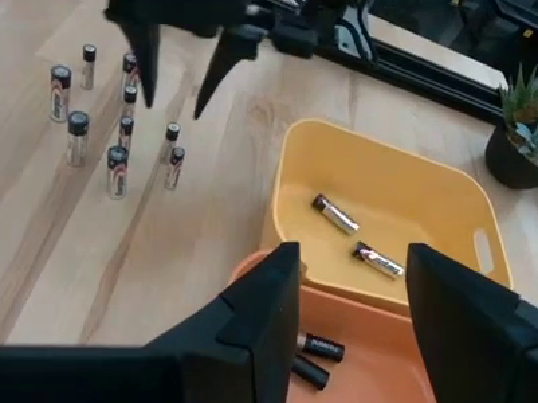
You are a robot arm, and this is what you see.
<question>A vertical line starts at the photo's centre and slides sideways. To cross the copper-topped dark cylindrical battery seen at (x=117, y=153) before reaching a side edge, which way should it slide, right or left?</question>
<answer>left</answer>
<question>If the copper-topped dark cylindrical battery seen at (x=117, y=153) were dragged vertically to the bottom of the photo, would the bottom-left quarter contain it?</question>
<answer>yes</answer>
